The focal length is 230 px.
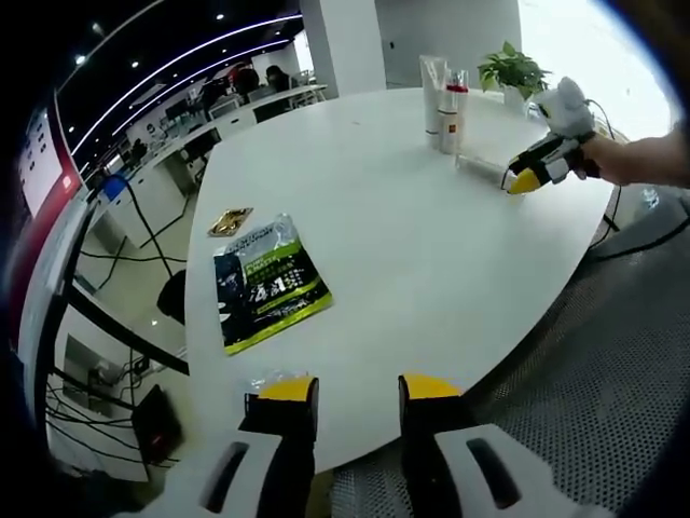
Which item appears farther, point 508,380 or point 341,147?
point 341,147

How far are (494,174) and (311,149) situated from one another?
1.193 ft

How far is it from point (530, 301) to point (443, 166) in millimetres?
250

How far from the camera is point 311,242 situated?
0.250 metres

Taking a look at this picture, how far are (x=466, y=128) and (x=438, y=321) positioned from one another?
523 millimetres

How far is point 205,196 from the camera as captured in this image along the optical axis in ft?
1.317

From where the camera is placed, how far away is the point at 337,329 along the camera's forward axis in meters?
0.183

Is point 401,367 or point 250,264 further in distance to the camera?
point 250,264

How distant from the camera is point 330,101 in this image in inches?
32.73

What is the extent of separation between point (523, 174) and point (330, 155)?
33.2 centimetres

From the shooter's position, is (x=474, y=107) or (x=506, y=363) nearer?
(x=506, y=363)

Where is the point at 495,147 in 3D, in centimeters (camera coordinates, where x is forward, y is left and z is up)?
(36.5, -30.0, 26.9)

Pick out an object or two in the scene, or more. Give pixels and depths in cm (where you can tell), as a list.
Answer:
- round white table (431, 248): 21.9 cm
- potted plant (510, 70)
- green-and-black pouch (264, 283): 22.0 cm
- small gold packet (228, 221): 31.1 cm

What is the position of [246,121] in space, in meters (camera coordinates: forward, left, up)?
(1.662, 1.060, 1.470)

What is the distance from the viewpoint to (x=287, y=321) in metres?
0.192

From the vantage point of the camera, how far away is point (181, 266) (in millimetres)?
1425

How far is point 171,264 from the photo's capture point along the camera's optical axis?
4.785ft

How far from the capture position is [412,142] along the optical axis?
1.276 ft
